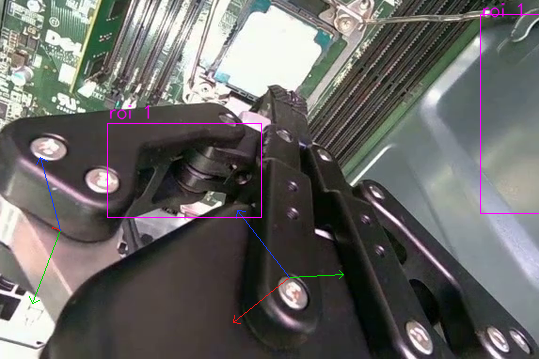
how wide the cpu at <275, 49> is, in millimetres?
Roughly 44 mm
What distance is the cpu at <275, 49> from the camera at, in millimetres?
Roughly 196 mm
